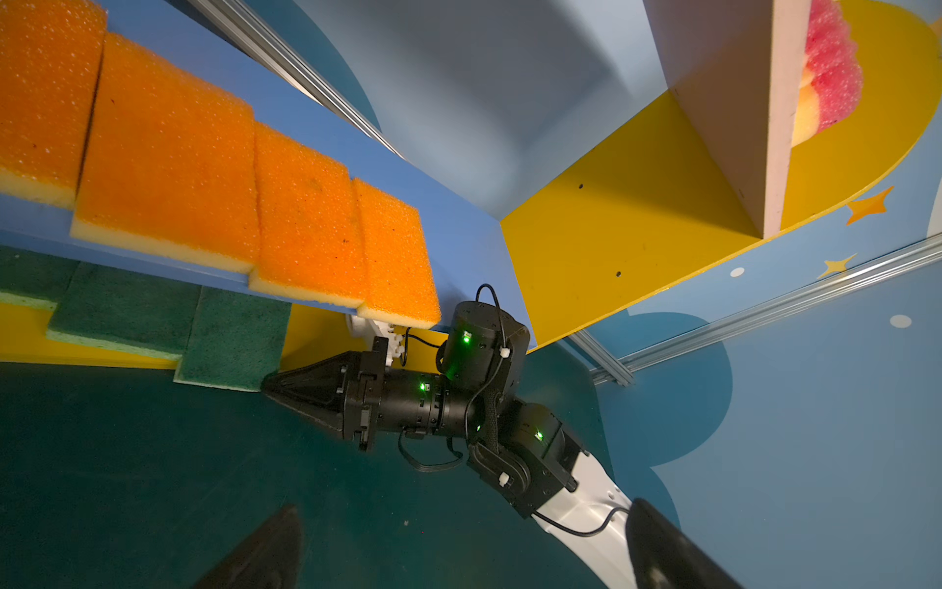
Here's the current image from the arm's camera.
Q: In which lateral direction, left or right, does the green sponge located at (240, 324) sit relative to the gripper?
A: left
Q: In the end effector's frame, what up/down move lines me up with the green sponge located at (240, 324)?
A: down: 0.039 m
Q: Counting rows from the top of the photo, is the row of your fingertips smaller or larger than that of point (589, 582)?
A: smaller
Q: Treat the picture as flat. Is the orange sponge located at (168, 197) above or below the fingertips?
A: above
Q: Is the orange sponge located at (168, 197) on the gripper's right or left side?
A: left
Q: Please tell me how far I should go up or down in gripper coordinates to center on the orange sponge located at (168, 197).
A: up: 0.068 m
